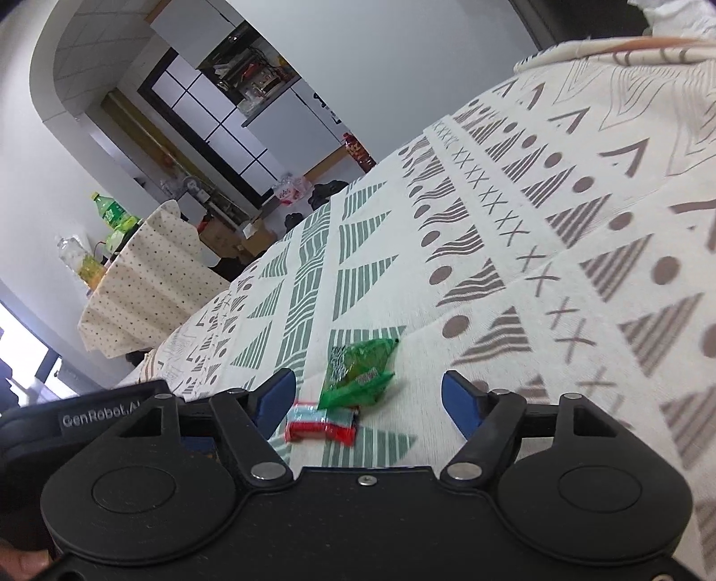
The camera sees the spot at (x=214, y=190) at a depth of 291.9 centimeters.
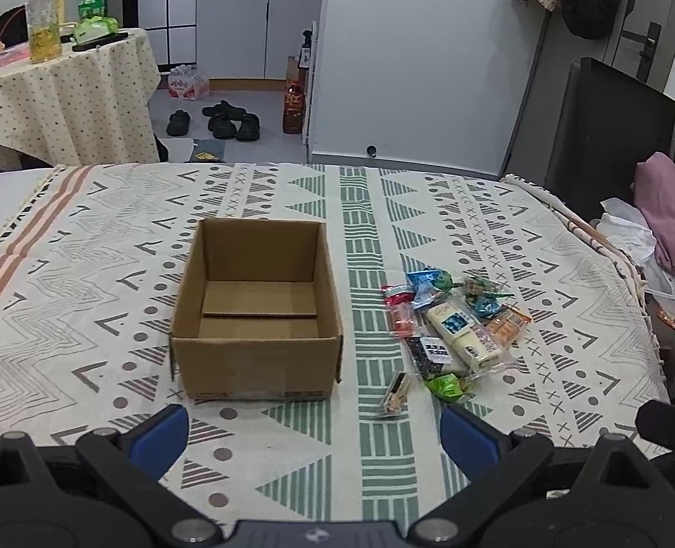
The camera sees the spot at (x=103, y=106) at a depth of 82.5 centimeters.
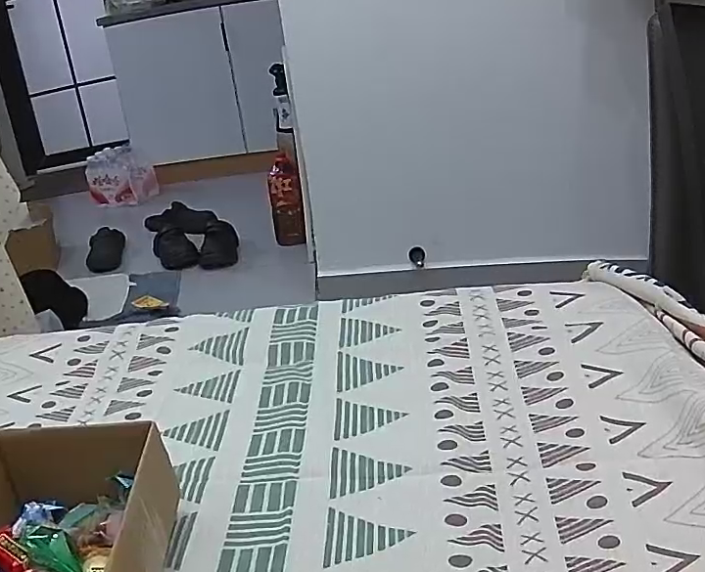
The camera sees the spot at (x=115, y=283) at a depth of 210.0 centimeters.
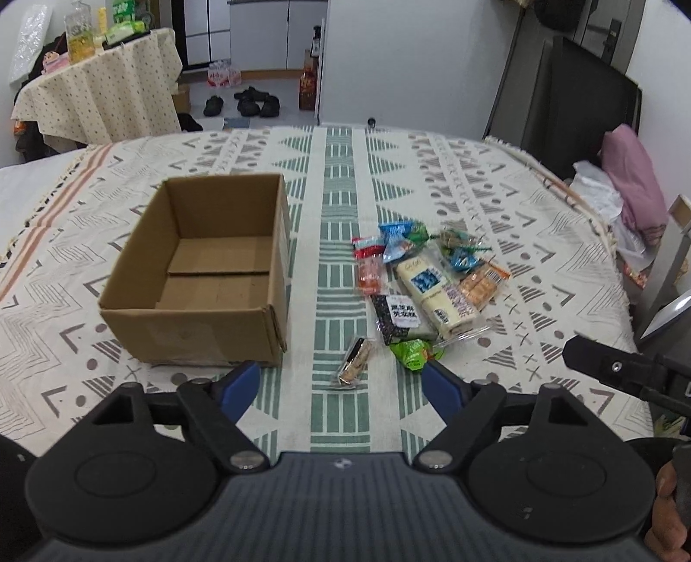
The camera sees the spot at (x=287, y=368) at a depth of 29.7 centimeters.
